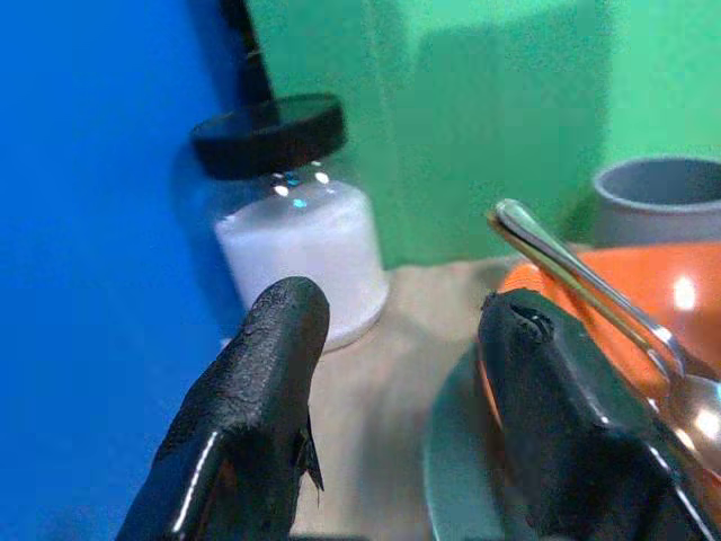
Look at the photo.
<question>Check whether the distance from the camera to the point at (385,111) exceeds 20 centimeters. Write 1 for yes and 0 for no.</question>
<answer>1</answer>
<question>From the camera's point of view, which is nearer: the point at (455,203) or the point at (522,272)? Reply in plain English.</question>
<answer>The nearer one is the point at (522,272).</answer>
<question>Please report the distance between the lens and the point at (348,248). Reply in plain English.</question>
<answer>It's 30.9 centimeters away.</answer>
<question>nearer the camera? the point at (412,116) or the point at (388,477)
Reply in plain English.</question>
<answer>The point at (388,477) is closest.</answer>
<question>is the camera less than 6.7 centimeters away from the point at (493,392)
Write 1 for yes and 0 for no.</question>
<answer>0</answer>
